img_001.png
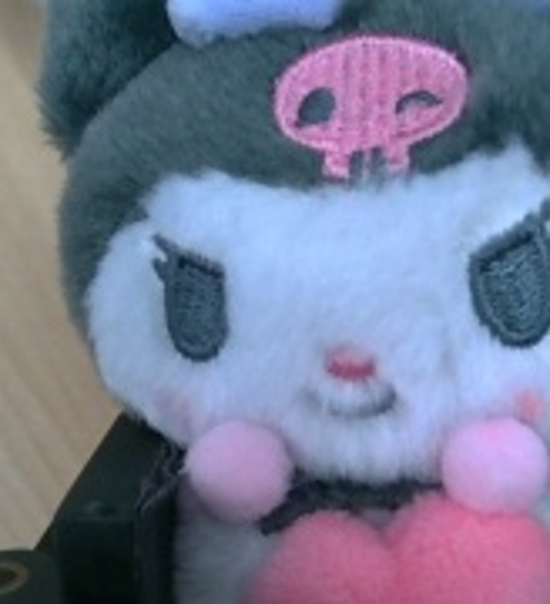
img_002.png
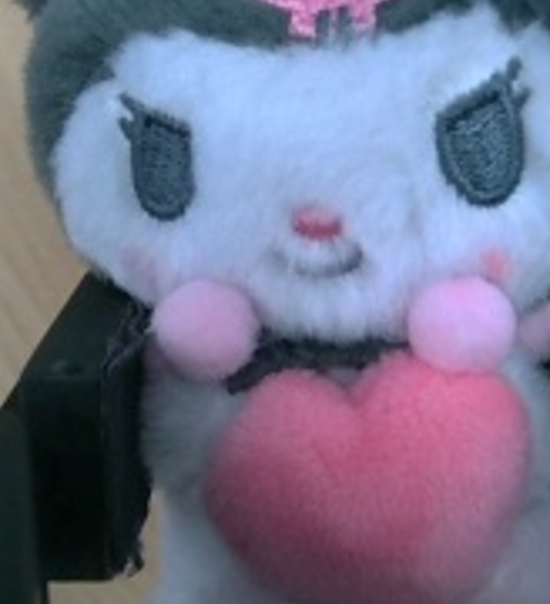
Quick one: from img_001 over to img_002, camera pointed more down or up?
down
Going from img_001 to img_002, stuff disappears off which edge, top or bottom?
top
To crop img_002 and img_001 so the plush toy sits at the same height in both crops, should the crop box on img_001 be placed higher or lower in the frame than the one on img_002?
lower
